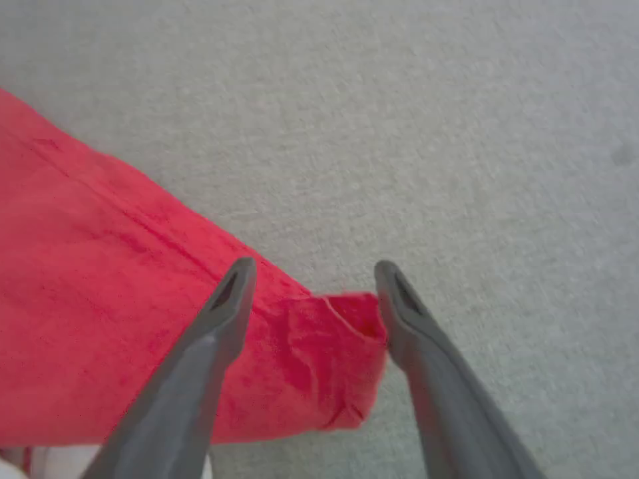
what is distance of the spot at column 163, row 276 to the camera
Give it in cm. 13.8 centimetres
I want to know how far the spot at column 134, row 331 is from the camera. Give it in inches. 5.2 inches
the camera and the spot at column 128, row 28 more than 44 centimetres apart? no
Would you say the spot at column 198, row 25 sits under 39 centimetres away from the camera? yes
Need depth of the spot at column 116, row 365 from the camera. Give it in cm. 12.8 centimetres
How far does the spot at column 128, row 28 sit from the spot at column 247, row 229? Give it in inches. 6.1 inches
